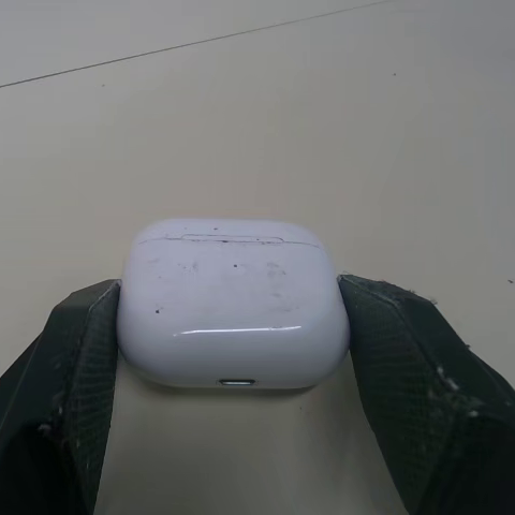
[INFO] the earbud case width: 48 mm
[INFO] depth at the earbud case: 86 mm
